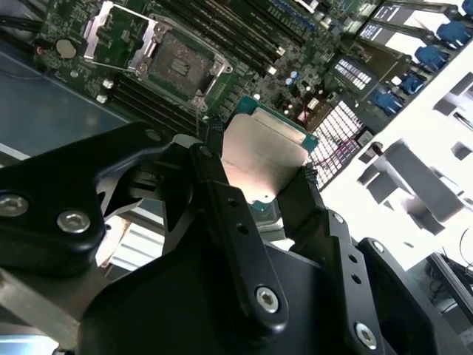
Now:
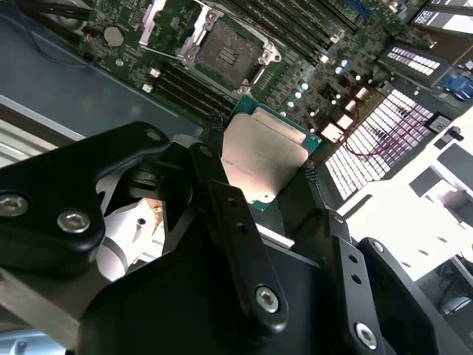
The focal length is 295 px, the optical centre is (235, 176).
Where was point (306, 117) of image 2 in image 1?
hidden
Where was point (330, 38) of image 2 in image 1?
[276, 51]
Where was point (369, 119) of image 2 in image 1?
[318, 129]
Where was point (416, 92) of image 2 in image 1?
[356, 105]
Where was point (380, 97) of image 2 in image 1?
[329, 108]
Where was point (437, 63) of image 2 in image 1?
[369, 78]
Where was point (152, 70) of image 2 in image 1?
[104, 82]
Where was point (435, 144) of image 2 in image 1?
[360, 158]
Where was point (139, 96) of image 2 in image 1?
[96, 107]
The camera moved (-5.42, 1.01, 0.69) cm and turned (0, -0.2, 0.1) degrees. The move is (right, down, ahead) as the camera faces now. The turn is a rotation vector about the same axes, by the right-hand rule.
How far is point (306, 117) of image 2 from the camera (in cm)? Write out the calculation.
Same point in image 1: hidden, so can't triangulate
Depth by eye: about 36.7 cm
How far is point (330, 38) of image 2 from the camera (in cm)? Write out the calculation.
Same point in image 1: (276, 51)
Lens distortion: small
With the camera's turn undone = (276, 51) rotated by (0, 0.2, -0.1) degrees = (277, 51)
Disparity in x = 277 - 330 = -53 px
Pixels from centre = 277 - 235 = 42 px
Depth = (focal length * move right - pixels from centre * move ahead) / disparity = (295 * (-5.42) - 42 * 0.69) / (-53) = (-1598.9 - 28.98) / (-53) = -1627.88 / (-53) = 30.7 cm
